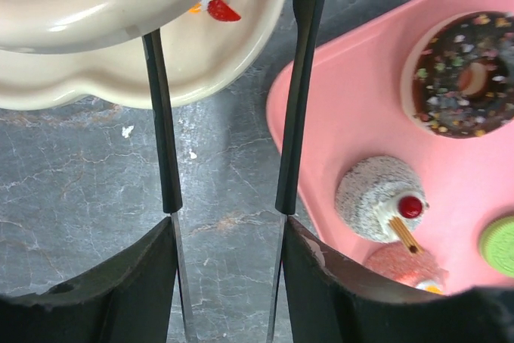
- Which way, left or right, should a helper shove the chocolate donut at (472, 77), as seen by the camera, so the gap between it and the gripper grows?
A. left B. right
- B.
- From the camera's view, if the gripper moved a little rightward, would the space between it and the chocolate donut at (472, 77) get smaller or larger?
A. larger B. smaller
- B.
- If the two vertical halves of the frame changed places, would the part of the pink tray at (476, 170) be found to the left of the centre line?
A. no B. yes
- B.
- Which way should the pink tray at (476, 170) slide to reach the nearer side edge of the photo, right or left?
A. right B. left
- A.
